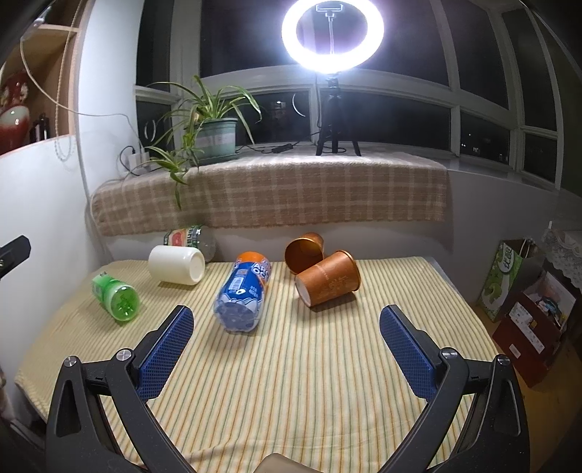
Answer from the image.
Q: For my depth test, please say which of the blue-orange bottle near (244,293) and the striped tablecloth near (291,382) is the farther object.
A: It's the blue-orange bottle.
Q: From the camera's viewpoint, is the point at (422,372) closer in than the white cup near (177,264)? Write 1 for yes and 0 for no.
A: 1
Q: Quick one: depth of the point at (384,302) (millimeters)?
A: Close to 326 millimeters.
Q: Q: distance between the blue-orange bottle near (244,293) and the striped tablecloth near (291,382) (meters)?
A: Straight line: 0.127 meters.
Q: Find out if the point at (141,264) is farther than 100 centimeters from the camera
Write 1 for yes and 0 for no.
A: 0
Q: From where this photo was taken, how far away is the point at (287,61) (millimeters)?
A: Around 887 millimeters.
